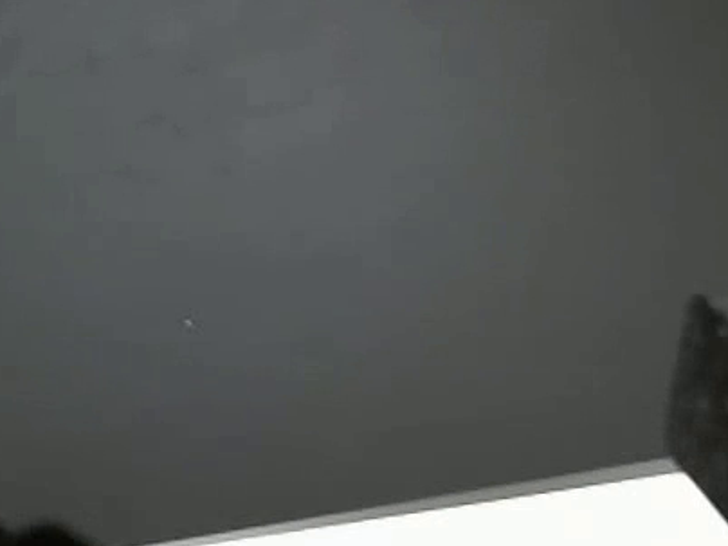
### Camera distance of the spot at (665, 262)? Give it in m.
around 0.608 metres

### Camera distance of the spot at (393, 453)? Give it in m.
around 0.644 metres

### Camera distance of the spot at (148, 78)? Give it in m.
around 0.514 metres

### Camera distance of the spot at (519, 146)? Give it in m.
around 0.563 metres

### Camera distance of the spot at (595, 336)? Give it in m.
around 0.625 metres

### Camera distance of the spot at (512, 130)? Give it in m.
around 0.558 metres

